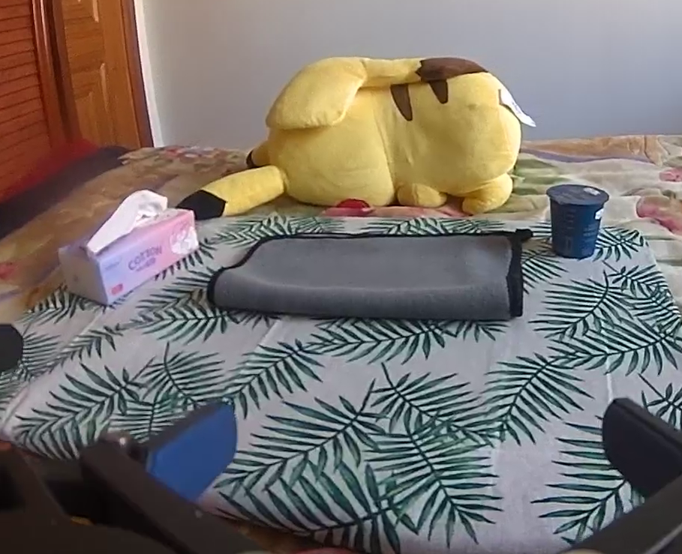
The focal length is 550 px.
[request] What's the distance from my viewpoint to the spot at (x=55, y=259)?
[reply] Approximately 72.1 centimeters
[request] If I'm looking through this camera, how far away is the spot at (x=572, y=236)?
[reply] Approximately 54.5 centimeters
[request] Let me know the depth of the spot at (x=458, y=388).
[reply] Approximately 38.8 centimeters
